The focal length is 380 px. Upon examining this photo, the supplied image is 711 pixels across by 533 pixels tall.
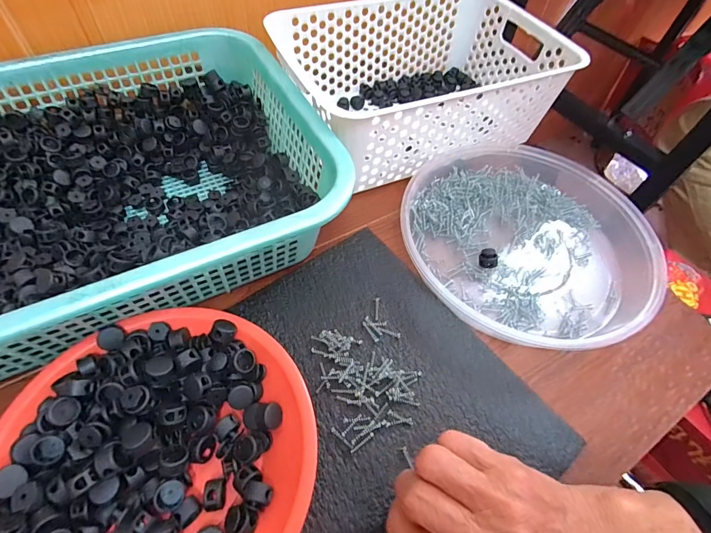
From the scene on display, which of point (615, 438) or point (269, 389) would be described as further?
point (615, 438)

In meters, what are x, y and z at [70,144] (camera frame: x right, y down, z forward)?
(-0.283, -0.121, 0.372)

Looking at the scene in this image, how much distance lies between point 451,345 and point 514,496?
138 millimetres

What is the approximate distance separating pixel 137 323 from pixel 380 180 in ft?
0.876

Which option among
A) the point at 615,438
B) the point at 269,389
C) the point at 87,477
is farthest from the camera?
the point at 615,438

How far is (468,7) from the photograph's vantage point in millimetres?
492

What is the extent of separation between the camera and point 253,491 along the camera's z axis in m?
0.237

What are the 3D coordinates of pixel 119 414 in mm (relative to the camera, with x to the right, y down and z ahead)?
(-145, 90, 236)

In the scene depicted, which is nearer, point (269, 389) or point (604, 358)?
point (269, 389)

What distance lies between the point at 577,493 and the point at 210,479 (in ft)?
0.714

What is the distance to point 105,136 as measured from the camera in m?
0.387

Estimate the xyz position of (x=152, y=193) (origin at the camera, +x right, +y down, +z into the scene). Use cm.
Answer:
(-20.6, -7.5, 38.3)

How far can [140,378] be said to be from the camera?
0.819 ft

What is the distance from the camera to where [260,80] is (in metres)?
0.394

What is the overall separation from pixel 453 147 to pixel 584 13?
368mm

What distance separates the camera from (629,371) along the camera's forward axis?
0.341m

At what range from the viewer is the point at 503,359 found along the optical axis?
12.59 inches

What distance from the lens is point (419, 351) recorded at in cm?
31.7

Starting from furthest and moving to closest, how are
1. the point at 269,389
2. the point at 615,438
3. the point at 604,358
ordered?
the point at 604,358 → the point at 615,438 → the point at 269,389

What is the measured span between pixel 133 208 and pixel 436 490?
0.362 m

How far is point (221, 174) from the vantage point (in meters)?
0.412

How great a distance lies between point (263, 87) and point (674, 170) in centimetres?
54.1

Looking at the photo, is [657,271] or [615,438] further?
[657,271]
